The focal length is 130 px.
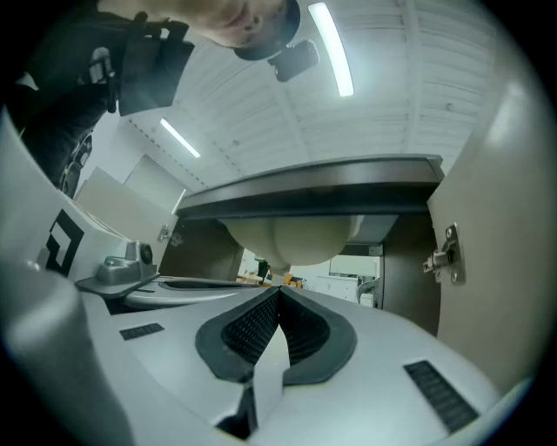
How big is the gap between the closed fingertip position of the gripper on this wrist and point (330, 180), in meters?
0.179

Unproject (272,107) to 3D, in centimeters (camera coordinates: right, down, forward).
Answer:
(-6.9, -187.2, 174.4)

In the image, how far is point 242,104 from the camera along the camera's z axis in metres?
1.725

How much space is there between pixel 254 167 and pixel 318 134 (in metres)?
1.699

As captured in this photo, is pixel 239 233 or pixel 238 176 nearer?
pixel 239 233

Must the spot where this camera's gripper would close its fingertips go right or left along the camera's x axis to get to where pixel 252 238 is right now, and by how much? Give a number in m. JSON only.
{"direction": "left", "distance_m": 0.064}

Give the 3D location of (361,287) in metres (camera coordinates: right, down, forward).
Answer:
(0.819, 0.631, 1.066)

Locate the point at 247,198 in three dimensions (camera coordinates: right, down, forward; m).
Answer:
(-0.063, -0.050, 0.272)

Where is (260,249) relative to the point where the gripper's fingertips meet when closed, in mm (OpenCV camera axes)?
(-42, 29, 277)

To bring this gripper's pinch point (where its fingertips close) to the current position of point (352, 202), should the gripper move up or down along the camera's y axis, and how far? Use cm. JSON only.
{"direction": "up", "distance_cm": 8.3}

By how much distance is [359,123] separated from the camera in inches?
65.84

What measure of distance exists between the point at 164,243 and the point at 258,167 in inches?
119.98

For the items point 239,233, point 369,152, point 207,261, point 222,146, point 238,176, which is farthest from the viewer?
point 238,176

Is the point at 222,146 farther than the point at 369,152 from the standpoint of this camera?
Yes

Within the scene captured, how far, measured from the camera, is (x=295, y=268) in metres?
4.032

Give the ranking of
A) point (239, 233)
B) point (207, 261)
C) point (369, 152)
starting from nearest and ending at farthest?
point (239, 233), point (207, 261), point (369, 152)

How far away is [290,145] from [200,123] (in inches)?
75.14

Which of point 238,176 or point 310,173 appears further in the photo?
point 238,176

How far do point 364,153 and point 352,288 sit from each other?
298.5 cm

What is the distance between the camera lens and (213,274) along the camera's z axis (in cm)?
59.6

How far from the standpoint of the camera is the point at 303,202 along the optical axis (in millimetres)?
222

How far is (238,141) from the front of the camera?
245.4 cm

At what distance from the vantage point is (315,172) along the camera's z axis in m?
0.221

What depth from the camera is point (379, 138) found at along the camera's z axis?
176.2 centimetres

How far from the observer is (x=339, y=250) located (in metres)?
0.409

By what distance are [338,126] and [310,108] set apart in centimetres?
57.2

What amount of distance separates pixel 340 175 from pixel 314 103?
2.299 meters
